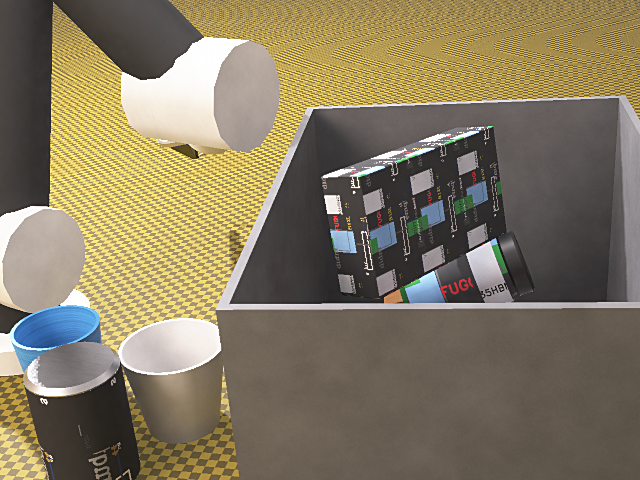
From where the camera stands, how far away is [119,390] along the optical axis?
2.357 ft

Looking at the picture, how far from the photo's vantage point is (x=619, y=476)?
567 millimetres

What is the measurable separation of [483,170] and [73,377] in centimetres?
36.3

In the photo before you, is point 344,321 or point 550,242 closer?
point 344,321

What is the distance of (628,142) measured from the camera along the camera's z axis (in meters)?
0.818

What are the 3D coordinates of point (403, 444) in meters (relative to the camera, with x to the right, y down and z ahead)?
(0.052, 0.127, 0.576)

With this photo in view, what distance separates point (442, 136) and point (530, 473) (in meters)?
0.296

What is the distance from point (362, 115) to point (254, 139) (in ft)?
0.352

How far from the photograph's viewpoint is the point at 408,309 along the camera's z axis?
0.535 metres

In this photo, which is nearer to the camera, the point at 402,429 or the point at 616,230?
the point at 402,429

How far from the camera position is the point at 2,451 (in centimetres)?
80.7

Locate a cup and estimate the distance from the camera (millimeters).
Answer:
[181,392], 765 millimeters

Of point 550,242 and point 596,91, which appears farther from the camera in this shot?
point 596,91

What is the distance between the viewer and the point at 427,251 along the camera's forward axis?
711mm

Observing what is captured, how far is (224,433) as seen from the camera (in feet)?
2.644

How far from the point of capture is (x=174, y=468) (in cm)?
76.8

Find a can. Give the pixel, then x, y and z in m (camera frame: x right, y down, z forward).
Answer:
(82, 413), at (-0.178, 0.130, 0.696)

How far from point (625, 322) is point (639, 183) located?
28.3 centimetres

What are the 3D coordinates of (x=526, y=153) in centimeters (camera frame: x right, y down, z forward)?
(19.9, -8.3, 89.5)
